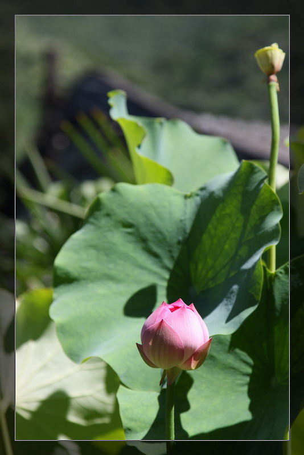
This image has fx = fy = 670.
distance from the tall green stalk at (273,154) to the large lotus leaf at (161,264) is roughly 20.8 centimeters
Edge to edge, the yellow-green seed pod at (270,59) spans 3.7 centimeters.
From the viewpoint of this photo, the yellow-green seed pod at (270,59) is 84.2 centimeters away.
